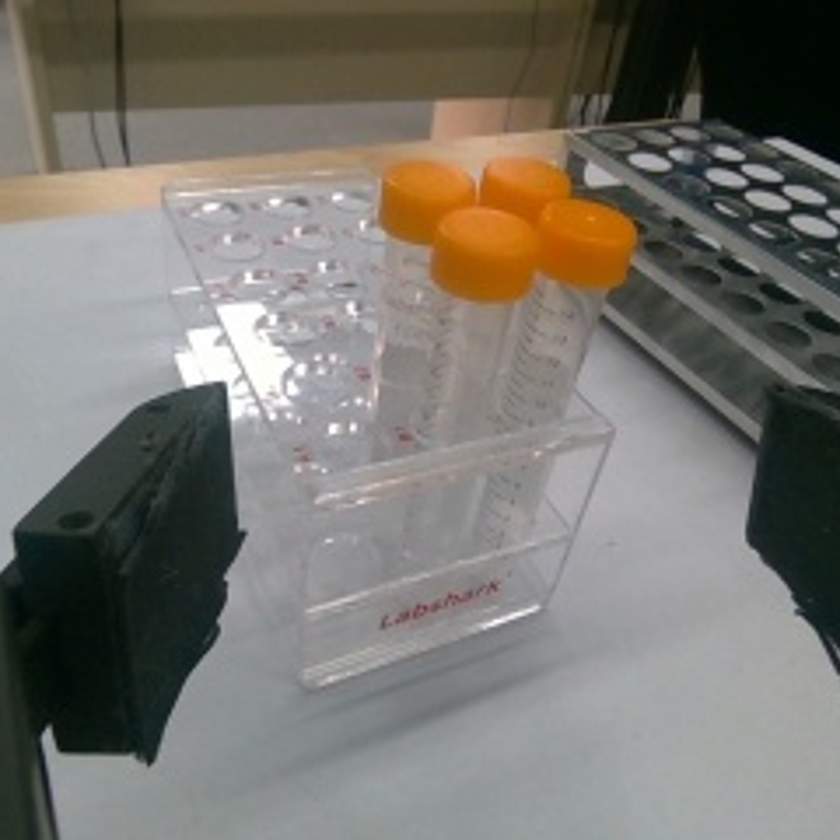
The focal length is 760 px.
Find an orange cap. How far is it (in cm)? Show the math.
Position in the image: (484, 246)
Endpoints: (434, 245), (534, 265)
Size in the image = √((534 − 434)² + (265 − 245)²) = 102 px
Actual size ≈ 2.0 cm
Distance from the camera = focal length × actual size / size in the image = 760 × 2.0 / 102 = 14.9 cm
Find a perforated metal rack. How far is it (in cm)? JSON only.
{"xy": [789, 278], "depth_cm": 26.4}
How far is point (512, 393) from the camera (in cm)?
18.2
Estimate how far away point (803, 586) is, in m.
0.09
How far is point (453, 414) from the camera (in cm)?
18.2
